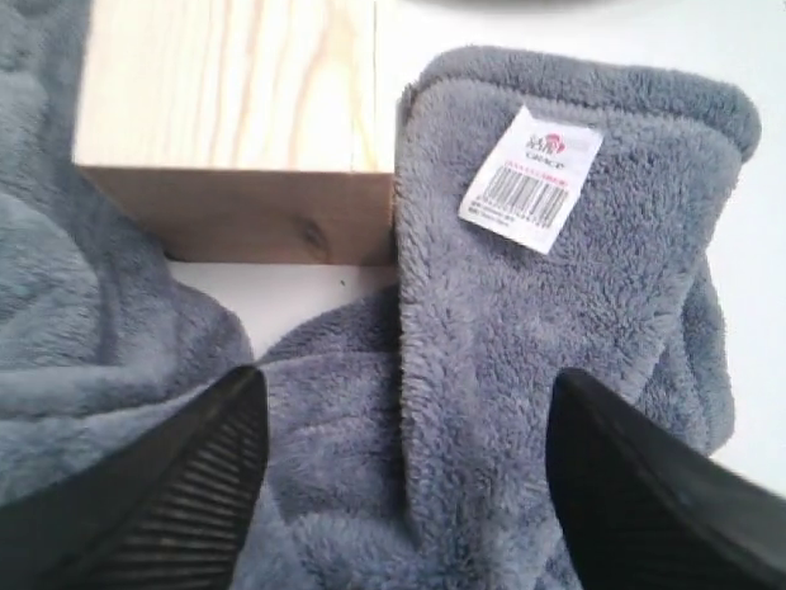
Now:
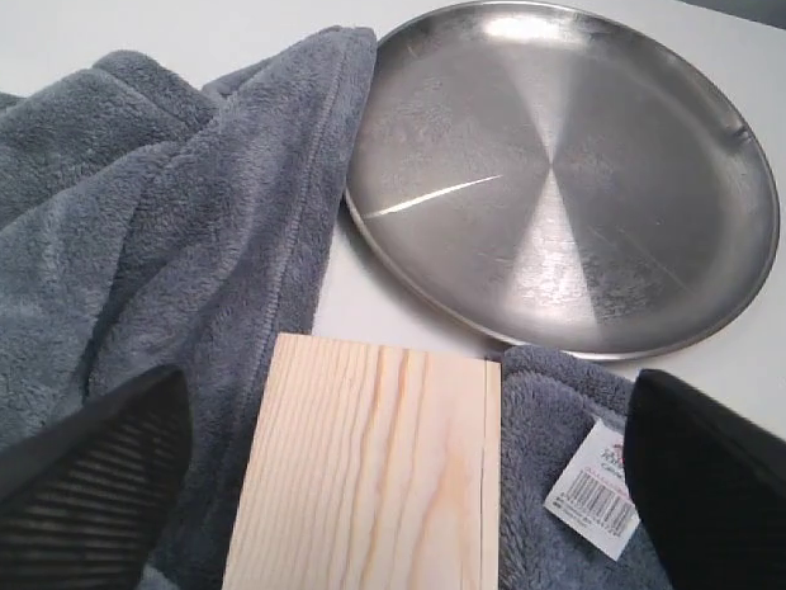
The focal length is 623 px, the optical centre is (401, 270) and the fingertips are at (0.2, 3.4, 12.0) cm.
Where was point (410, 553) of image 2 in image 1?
[290, 108]
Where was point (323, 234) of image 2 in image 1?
out of view
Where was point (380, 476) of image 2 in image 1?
[251, 34]
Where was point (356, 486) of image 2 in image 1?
[225, 49]
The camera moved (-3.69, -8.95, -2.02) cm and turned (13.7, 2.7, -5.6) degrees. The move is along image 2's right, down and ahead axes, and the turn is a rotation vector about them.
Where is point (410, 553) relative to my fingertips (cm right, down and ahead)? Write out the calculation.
In image 1: (290, 108)
Lens distortion: small
With the camera's turn undone = (290, 108) rotated by (-13.7, -2.7, 5.6) degrees = (273, 248)
Shift in y = 248 - 553 = -305 px
Pixels from centre = 248 - 270 = -22 px
Depth = (focal length * move down - pixels from centre * move ahead) / shift = (623 * (-8.95) - (-22) * (-2.02)) / (-305) = (-5575.85 - 44.44) / (-305) = -5620.29 / (-305) = 18.4 cm
Right of the camera = (x - centre x) * depth / focal length = (410 - 401) * 18.4 / 623 = 0.3 cm
Down from the camera = (y - centre y) * depth / focal length = (553 - 270) * 18.4 / 623 = 8.4 cm
Offset = (right, down, depth) - fingertips = (0.3, 8.4, 18.4) - (0.2, 3.4, 12.0) = (0.1, 5.0, 6.4) cm
Would the fingertips close on that exact spot? no
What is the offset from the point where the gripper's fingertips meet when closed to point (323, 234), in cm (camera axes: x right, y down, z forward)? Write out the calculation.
In image 1: out of view, so can't triangulate
Estimated depth: about 32.1 cm
Right of the camera = (x - centre x) * depth / focal length = (323 - 401) * 32.1 / 623 = -4.0 cm
Down from the camera = (y - centre y) * depth / focal length = (234 - 270) * 32.1 / 623 = -1.9 cm
Offset = (right, down, depth) - fingertips = (-4.0, -1.9, 32.1) - (0.2, 3.4, 12.0) = (-4.2, -5.3, 20.1) cm
Would the fingertips close on that exact spot? no
